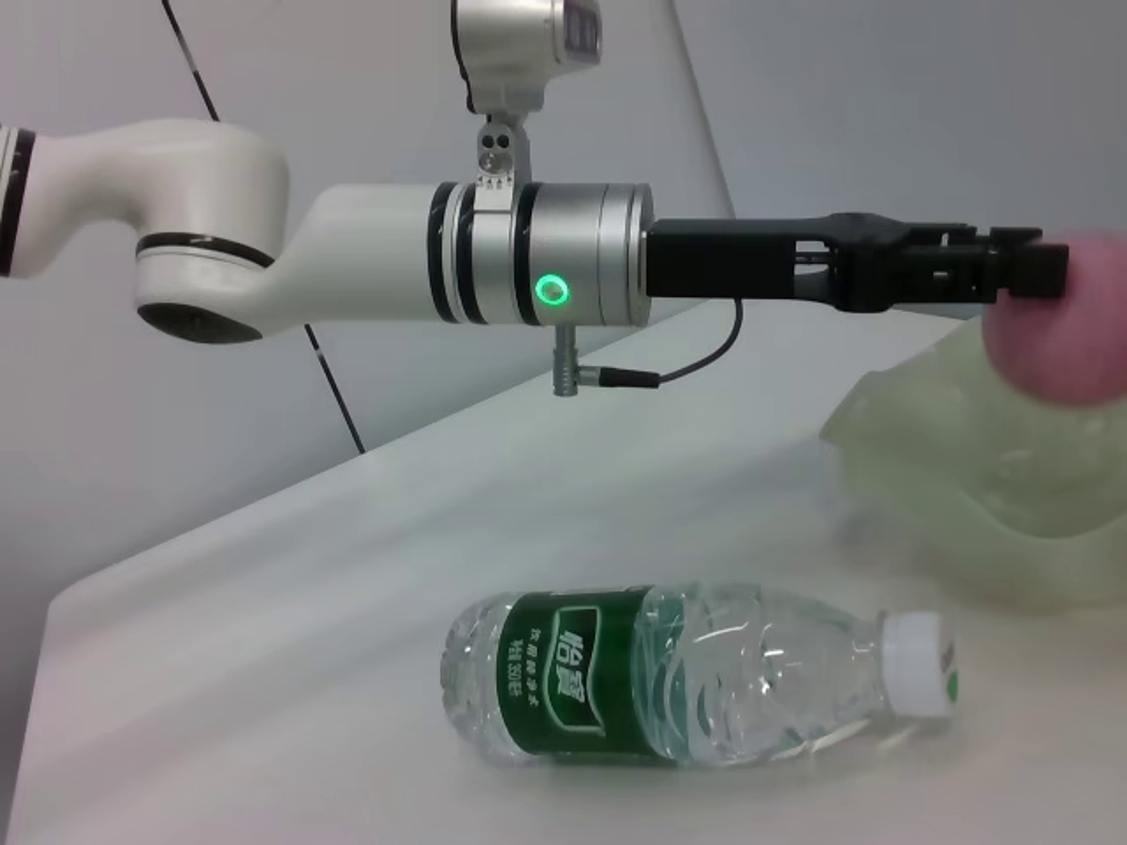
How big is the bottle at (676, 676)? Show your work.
Real span ≈ 17.8 cm
Endpoints: (441, 676), (957, 676)
Span in pixels = 957 - 441 = 516 px
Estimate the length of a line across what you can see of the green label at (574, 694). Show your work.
Real span ≈ 5.4 cm
Endpoints: (571, 594), (576, 753)
Span in pixels = √((576 - 571)² + (753 - 594)²) = 159 px
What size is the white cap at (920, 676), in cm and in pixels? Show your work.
Real span ≈ 3.2 cm
Endpoints: (920, 613), (920, 717)
Span in pixels = 717 - 613 = 104 px
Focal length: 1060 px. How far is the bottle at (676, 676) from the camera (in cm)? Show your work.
Distance = focal length × real span / span in pixels = 1060 × 17.8 / 516 = 36.6 cm
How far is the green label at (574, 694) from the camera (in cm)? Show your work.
Distance = focal length × real span / span in pixels = 1060 × 5.4 / 159 = 36.0 cm
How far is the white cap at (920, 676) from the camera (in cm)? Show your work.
Distance = focal length × real span / span in pixels = 1060 × 3.2 / 104 = 32.6 cm
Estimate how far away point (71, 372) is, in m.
0.75
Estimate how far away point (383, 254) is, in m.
0.41
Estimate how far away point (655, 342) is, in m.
0.86
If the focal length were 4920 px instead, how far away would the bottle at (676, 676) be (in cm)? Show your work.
Distance = focal length × real span / span in pixels = 4920 × 17.8 / 516 = 169.7 cm
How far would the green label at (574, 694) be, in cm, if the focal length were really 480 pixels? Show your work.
Distance = focal length × real span / span in pixels = 480 × 5.4 / 159 = 16.3 cm
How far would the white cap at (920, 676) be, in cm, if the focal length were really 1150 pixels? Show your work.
Distance = focal length × real span / span in pixels = 1150 × 3.2 / 104 = 35.4 cm
